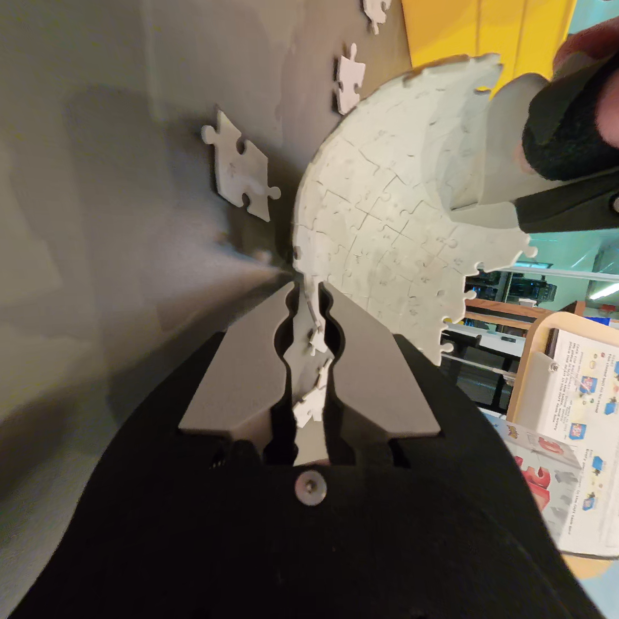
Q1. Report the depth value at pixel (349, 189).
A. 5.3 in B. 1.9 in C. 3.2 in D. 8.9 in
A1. A

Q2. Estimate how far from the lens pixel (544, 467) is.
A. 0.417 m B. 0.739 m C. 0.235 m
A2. C

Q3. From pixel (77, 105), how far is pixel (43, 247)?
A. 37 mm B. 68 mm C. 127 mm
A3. A

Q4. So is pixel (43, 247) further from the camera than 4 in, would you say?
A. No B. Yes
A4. A

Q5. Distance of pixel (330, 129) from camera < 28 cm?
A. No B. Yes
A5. B

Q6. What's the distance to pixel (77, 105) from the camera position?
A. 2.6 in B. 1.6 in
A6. A

